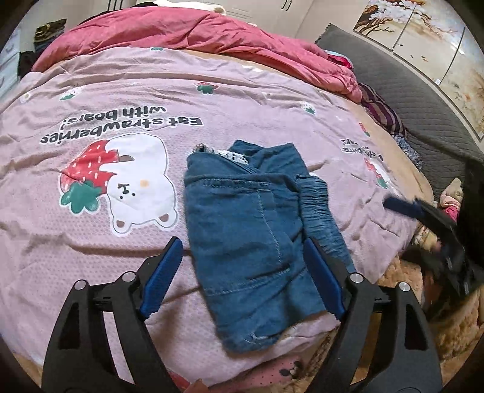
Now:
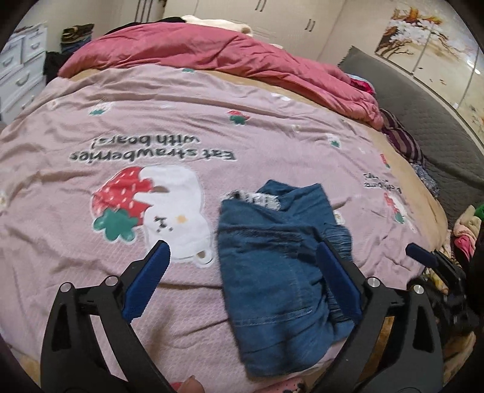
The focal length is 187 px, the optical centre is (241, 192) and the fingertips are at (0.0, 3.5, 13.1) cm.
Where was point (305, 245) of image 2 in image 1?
[278, 195]
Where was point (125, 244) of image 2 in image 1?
[89, 215]
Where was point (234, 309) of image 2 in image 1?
[204, 275]
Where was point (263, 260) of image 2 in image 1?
[233, 214]
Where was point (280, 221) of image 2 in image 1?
[249, 172]
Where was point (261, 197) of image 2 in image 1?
[227, 154]
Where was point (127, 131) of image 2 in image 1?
[95, 109]
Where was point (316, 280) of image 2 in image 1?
[294, 234]
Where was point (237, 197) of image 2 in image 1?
[203, 151]
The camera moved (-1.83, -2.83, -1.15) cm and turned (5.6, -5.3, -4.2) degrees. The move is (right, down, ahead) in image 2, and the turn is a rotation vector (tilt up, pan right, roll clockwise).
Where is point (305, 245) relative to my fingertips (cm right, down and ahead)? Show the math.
In image 1: (278, 195)
Lens distortion: too large to triangulate
Estimated depth ≈ 18.0 cm
Right of the camera ≈ 6.7 cm
Down from the camera ≈ 5.4 cm
Offset = (right, down, depth) - fingertips = (6.7, 5.4, 18.0) - (0.0, 3.5, 13.1) = (6.7, 1.9, 4.9) cm
Between the fingers? no
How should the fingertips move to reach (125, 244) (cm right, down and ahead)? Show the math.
In image 1: (89, 215)
Lens distortion: too large to triangulate
Estimated depth ≈ 16.2 cm
Right of the camera ≈ -12.1 cm
Down from the camera ≈ 5.4 cm
Offset = (right, down, depth) - fingertips = (-12.1, 5.4, 16.2) - (0.0, 3.5, 13.1) = (-12.1, 1.9, 3.1) cm
Between the fingers? no
